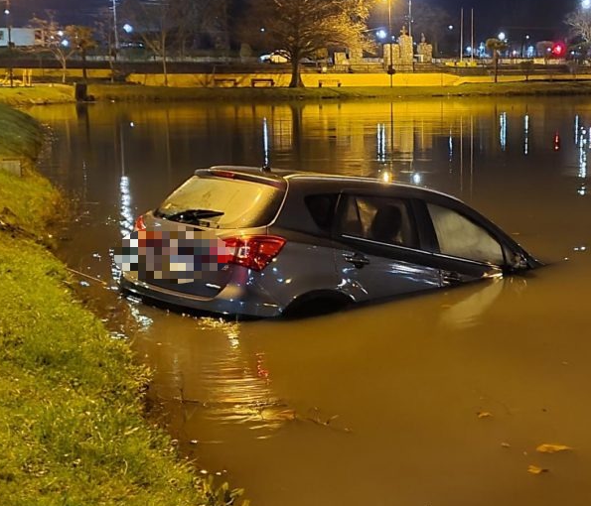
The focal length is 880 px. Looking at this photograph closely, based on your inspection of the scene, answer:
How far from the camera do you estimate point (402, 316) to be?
802 cm

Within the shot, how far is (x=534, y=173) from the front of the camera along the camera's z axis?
66.5ft

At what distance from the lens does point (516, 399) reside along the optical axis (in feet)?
20.1

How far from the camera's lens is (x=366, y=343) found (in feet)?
24.0

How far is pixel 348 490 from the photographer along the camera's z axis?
472 cm

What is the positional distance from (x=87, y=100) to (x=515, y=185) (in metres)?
46.2

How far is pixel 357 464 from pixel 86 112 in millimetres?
43897

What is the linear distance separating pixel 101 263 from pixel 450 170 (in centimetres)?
1195

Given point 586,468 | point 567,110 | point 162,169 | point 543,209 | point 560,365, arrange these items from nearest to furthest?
point 586,468 < point 560,365 < point 543,209 < point 162,169 < point 567,110

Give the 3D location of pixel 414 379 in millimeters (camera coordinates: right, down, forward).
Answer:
(882, 937, 6540)

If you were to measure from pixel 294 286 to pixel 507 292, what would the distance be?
113 inches

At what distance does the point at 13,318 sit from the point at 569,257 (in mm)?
7356

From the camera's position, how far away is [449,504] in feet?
15.0

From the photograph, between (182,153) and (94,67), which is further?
(94,67)

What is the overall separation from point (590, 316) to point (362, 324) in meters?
2.31

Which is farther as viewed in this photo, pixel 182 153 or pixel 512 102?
pixel 512 102

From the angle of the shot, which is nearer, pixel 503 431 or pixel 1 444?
pixel 1 444

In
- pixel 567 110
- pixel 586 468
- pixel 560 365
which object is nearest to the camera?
pixel 586 468

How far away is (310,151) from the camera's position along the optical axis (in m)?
25.1

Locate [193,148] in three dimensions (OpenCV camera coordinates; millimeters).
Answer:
(-2970, -3042, 25554)

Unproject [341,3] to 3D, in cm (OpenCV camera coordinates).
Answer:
(378, -2066, 7300)

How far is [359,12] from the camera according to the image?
7352 centimetres

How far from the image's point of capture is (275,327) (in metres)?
7.36
